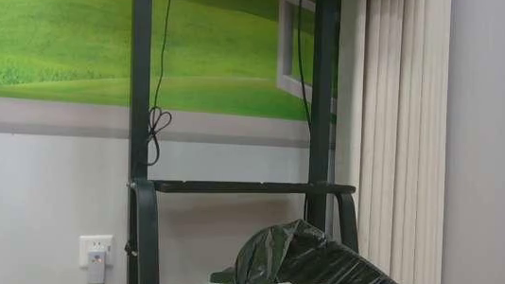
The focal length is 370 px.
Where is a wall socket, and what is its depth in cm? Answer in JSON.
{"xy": [103, 242], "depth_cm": 99.3}
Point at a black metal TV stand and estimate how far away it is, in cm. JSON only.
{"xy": [143, 242], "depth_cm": 76.2}
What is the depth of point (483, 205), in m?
1.132
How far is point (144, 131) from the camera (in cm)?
87.9
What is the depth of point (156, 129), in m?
1.020
